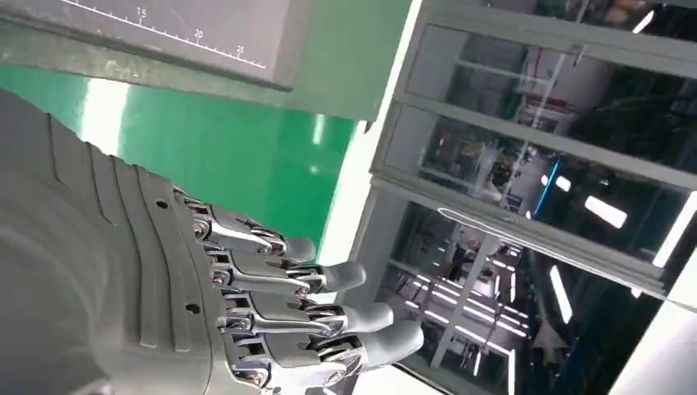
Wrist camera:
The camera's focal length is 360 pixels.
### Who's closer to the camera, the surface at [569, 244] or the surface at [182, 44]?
the surface at [182, 44]

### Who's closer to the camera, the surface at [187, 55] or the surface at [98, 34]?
the surface at [98, 34]

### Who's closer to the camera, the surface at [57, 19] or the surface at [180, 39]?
the surface at [57, 19]

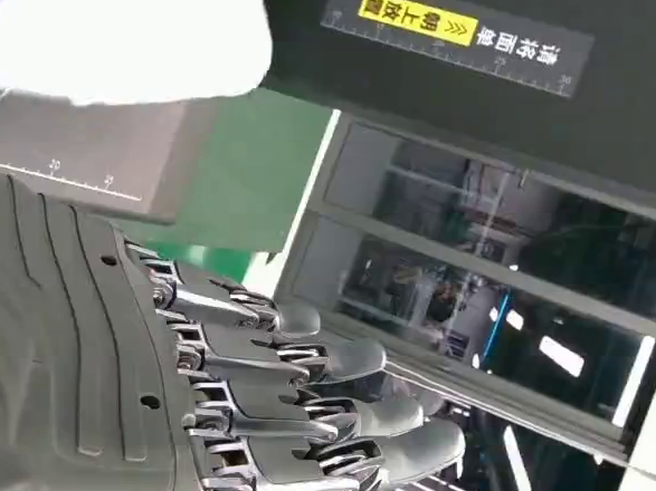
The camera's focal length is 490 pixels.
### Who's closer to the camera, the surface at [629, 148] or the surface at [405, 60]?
the surface at [629, 148]

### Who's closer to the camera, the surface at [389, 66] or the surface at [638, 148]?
the surface at [638, 148]

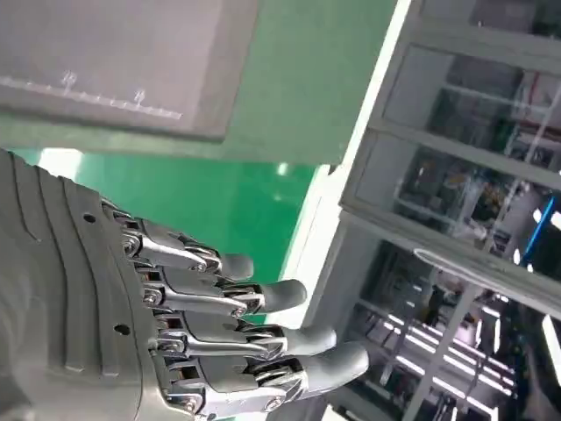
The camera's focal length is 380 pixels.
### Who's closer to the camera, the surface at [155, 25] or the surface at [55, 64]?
the surface at [55, 64]

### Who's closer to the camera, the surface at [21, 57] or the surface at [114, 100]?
the surface at [21, 57]

